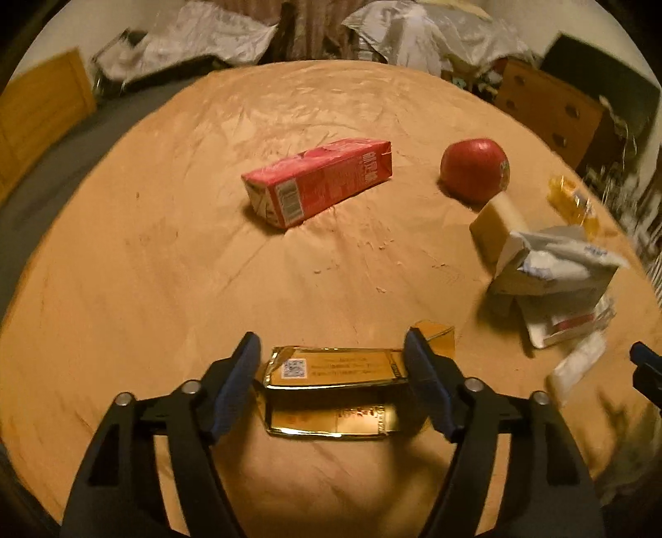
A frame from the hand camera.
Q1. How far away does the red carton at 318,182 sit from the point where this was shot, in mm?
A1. About 183 mm.

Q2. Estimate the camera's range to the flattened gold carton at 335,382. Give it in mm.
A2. About 102 mm.

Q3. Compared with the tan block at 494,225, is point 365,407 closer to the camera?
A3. Yes.

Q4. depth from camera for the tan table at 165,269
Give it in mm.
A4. About 161 mm.

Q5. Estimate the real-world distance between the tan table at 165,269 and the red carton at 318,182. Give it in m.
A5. About 0.135 m.

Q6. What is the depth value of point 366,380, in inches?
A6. About 4.0 in.

